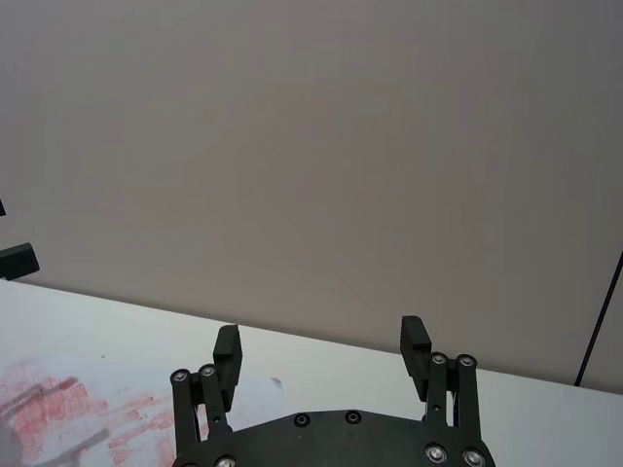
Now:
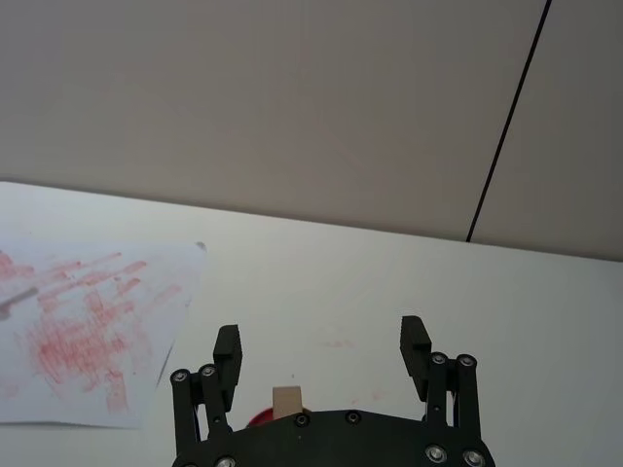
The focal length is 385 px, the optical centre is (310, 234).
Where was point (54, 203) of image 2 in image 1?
[131, 322]
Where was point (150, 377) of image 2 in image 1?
out of view
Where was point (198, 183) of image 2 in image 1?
[272, 307]
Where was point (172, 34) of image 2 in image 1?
[263, 172]
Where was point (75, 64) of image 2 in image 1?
[168, 196]
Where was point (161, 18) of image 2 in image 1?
[253, 158]
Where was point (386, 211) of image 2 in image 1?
[478, 347]
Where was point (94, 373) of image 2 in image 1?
out of view
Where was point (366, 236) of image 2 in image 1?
hidden
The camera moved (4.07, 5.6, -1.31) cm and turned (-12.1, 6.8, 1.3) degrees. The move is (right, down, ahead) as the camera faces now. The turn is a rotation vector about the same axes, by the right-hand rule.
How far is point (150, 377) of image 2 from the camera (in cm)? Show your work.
Match in image 1: out of view, so can't triangulate
Estimated depth ≈ 29.1 cm
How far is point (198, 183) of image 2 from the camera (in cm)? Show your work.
Match in image 1: (272, 307)
Lens distortion: small
Corrected for the turn = (272, 307) rotated by (12.1, -6.8, -1.3) degrees = (227, 227)
Shift in y = 227 - 183 = 44 px
Pixels from centre = 227 - 234 = -7 px
Depth = (focal length * move down - pixels from centre * move ahead) / shift = (385 * 5.6 - (-7) * (-1.31)) / 44 = (2156 - 9.17) / 44 = 2146.83 / 44 = 48.8 cm
